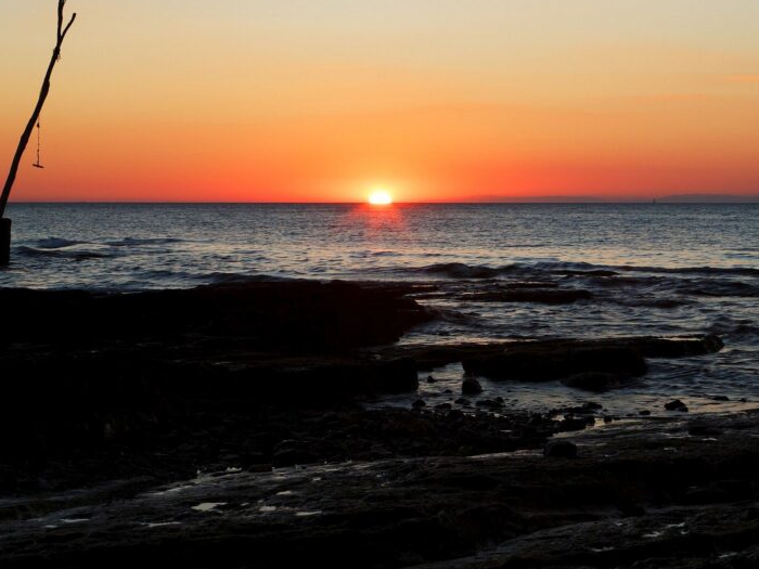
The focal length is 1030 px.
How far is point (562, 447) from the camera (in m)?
8.102
